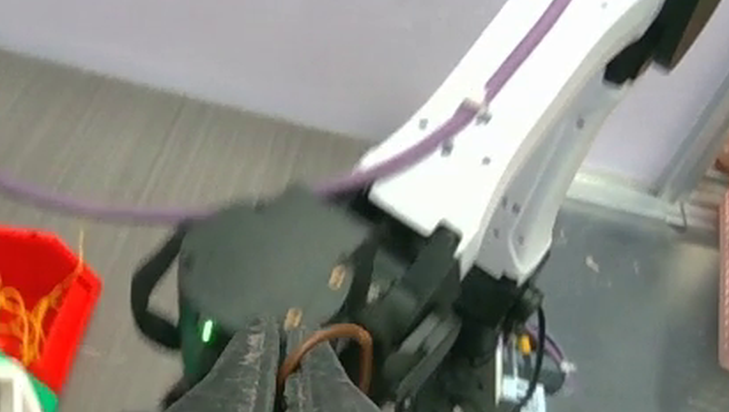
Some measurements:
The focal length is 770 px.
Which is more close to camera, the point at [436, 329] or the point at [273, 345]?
Depth-wise, of the point at [436, 329] and the point at [273, 345], the nearer is the point at [273, 345].
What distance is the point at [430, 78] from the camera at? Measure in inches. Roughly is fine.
Along the camera's viewing axis, the point at [430, 78] is 35 inches out.
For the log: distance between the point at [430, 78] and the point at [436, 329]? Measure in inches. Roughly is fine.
distance from the point at [430, 78] to the point at [436, 329] is roughly 24 inches
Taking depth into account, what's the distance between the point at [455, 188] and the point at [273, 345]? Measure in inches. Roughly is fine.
Between the point at [455, 188] and the point at [273, 345], the distance is 9 inches.
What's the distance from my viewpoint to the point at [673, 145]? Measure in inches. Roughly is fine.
The depth of the point at [673, 145] is 36 inches.
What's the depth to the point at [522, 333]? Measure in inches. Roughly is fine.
From the lens, the point at [522, 333] is about 30 inches away.
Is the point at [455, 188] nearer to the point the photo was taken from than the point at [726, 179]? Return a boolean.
true
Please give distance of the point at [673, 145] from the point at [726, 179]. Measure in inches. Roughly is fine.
The point at [673, 145] and the point at [726, 179] sit about 5 inches from each other.
